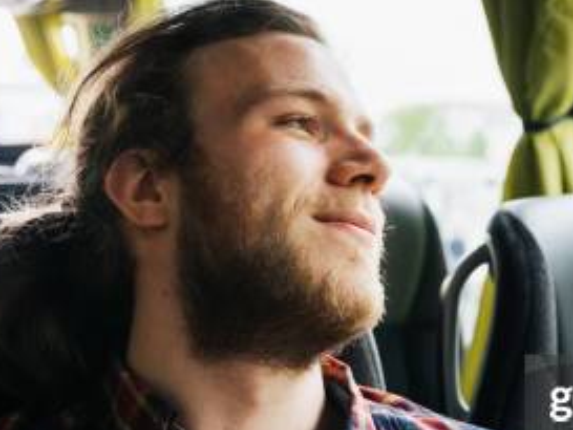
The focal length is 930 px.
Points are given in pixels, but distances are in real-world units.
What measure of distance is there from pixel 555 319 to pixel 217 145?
0.50 meters

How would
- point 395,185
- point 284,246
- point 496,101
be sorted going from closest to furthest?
point 284,246
point 395,185
point 496,101

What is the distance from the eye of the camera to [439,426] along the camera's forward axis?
96cm

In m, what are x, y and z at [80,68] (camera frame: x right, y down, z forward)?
(-0.24, -0.17, 1.15)

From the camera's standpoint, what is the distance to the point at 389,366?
1906 mm

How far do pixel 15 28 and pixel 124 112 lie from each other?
6.46 m

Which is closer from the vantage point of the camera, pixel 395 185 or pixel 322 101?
pixel 322 101

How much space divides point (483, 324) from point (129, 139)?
3.95ft

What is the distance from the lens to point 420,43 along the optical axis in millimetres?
2560

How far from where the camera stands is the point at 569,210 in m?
1.25

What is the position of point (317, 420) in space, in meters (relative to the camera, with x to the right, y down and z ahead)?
(0.03, 0.20, 0.92)

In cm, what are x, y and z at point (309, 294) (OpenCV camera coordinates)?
(2, 7, 85)

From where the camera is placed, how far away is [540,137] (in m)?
2.07

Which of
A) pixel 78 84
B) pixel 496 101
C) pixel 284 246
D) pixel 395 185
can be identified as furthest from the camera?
pixel 496 101

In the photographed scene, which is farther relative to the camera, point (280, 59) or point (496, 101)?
point (496, 101)

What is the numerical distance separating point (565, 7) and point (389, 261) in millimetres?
681

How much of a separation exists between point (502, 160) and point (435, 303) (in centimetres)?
54

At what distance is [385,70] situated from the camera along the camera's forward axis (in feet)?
8.97

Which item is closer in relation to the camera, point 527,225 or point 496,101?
point 527,225

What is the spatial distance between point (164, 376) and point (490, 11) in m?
1.53

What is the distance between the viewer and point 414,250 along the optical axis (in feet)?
6.16

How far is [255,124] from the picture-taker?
93 cm

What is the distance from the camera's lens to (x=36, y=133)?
4.55m
